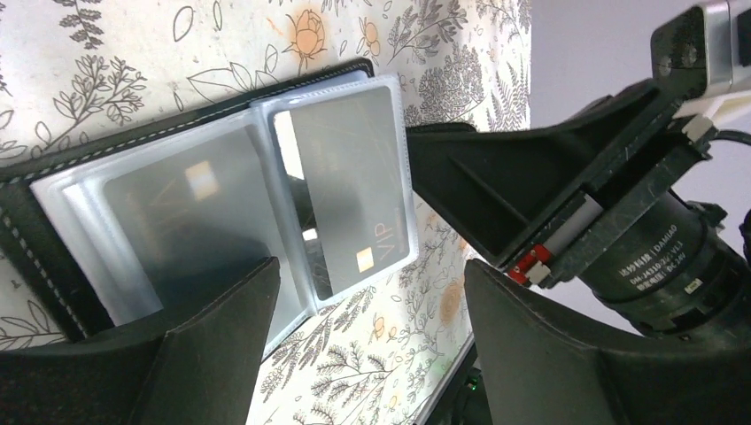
Prompt: How far from the camera would you say the matt floral-print covering @ column 113, row 64 is?
Options: 105 mm | 160 mm | 369 mm | 243 mm
Response: 105 mm

Prompt: Is the gripper more to the left than the matt floral-print covering @ column 113, row 64 is?
Options: No | Yes
Response: No

Prompt: Lateral offset, tool tip to the card holder @ column 34, row 248?
Options: 83 mm left | 83 mm right
Response: 83 mm left

